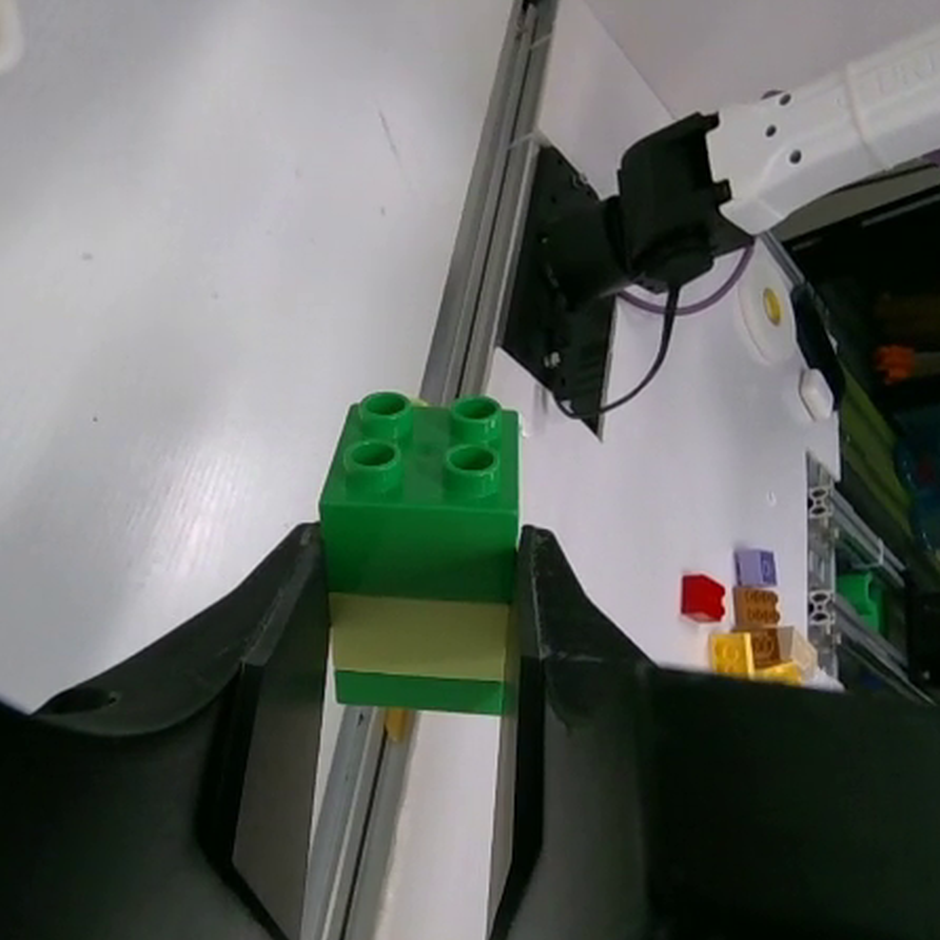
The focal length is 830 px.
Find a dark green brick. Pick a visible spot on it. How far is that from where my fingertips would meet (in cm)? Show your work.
Where the fingertips would meet: pixel (396, 553), depth ≈ 14.9 cm
Dark green brick: pixel (422, 479), depth ≈ 13.6 cm
Ahead = object depth − fingertip depth = 13.6 − 14.9 = -1.3 cm
Right of the fingertips ≈ 0.5 cm
Down from the fingertips ≈ -1.4 cm
Distance = √(ahead² + right² + down²) = √((-1.3)² + 0.5² + (-1.4)²) = 2.0 cm
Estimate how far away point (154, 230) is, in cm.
38.2
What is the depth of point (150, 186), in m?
0.385
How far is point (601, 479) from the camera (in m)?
0.605
